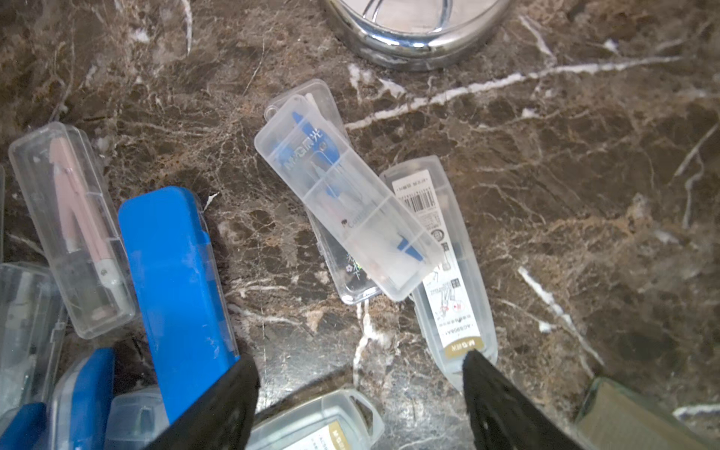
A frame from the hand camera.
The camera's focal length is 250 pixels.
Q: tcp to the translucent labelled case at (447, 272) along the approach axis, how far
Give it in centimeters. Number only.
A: 6.6
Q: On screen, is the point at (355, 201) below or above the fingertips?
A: above
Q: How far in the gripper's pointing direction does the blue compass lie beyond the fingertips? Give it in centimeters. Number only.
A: 7.3
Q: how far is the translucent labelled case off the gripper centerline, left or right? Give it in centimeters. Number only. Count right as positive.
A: 5.5
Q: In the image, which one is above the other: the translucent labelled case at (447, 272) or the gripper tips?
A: the translucent labelled case at (447, 272)
